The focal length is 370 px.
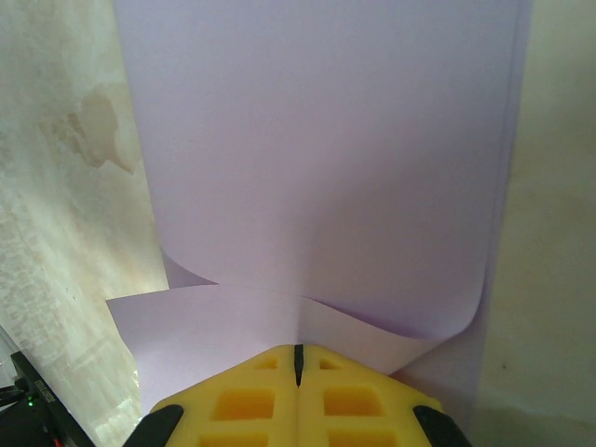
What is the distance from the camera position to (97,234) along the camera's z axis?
0.527 feet

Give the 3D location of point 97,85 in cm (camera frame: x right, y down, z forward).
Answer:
(-6.6, -4.7, 11.9)

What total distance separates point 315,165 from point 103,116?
0.294ft

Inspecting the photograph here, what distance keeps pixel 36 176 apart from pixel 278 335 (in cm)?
17.0

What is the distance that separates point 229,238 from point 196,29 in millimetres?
51

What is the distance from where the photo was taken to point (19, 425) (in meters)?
0.359

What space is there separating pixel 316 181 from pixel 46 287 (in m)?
0.258

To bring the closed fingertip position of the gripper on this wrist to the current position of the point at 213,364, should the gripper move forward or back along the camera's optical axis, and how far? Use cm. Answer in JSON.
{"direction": "forward", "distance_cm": 2.1}

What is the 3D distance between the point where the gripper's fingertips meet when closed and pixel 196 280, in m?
0.045

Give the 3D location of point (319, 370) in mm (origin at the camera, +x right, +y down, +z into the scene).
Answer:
(5, 30, 77)

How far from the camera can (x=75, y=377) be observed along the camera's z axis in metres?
0.285

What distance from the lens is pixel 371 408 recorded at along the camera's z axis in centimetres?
7.0

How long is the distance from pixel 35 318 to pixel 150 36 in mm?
313

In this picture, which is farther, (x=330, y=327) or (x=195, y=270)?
(x=195, y=270)

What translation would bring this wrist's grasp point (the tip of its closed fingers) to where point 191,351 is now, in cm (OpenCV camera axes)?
(-3.5, 0.5, 2.4)

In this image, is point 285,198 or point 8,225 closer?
point 285,198

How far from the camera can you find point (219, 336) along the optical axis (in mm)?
109

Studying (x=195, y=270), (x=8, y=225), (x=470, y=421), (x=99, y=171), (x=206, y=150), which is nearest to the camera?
(x=470, y=421)

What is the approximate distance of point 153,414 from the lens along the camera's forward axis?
61 millimetres

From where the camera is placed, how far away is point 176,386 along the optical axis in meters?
0.130

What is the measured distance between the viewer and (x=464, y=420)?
70 mm

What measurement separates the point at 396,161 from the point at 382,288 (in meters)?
0.025

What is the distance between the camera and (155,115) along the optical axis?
0.340 feet

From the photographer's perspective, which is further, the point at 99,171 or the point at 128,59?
the point at 99,171

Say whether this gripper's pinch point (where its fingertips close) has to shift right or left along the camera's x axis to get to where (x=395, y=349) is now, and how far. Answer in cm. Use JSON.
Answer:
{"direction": "right", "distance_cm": 1.9}

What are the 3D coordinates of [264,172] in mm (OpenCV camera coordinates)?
(-7, -12, 82)

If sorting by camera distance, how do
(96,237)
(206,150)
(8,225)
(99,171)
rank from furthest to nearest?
(8,225) → (96,237) → (99,171) → (206,150)
